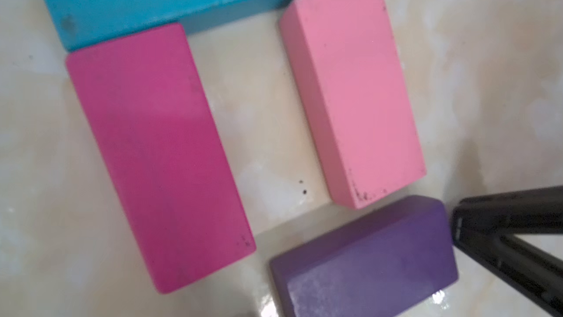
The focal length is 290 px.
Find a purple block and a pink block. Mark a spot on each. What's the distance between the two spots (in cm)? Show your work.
Purple block: pixel (353, 277), depth ≈ 8.7 cm
Pink block: pixel (134, 75), depth ≈ 7.2 cm
Offset in the image plane ≈ 7.8 cm
Depth offset = 8.7 - 7.2 = 1.5 cm
Total distance = sqrt(offset in the image plane^2 + depth offset^2) = sqrt(7.8^2 + 1.5^2) = 7.9 cm
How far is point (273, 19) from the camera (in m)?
0.094
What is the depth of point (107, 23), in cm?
6.9
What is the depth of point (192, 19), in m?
0.078
